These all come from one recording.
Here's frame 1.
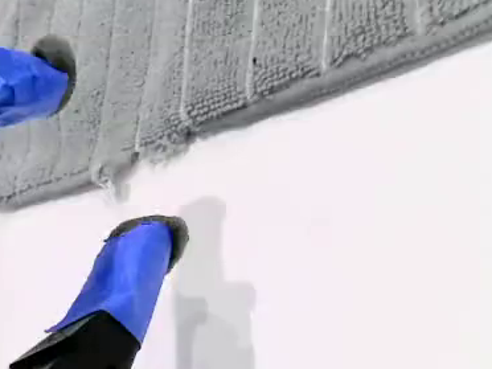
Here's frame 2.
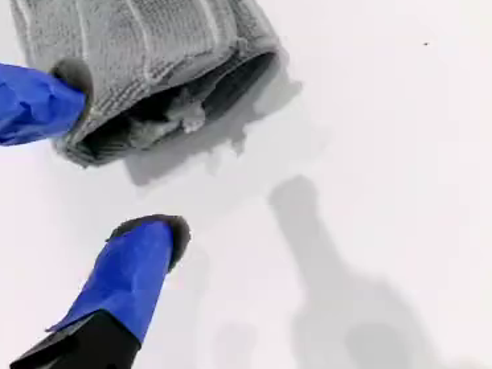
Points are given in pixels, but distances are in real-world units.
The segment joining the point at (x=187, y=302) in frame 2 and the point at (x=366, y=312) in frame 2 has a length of 83 mm.
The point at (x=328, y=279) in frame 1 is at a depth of 141 mm.
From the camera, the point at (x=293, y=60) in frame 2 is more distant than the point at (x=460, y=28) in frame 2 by 35 mm.
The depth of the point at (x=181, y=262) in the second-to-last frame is 173 mm.
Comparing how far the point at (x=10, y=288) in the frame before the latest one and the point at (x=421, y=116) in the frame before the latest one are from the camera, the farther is the point at (x=10, y=288) in the frame before the latest one.
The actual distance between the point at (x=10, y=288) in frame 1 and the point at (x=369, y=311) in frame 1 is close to 151 mm.
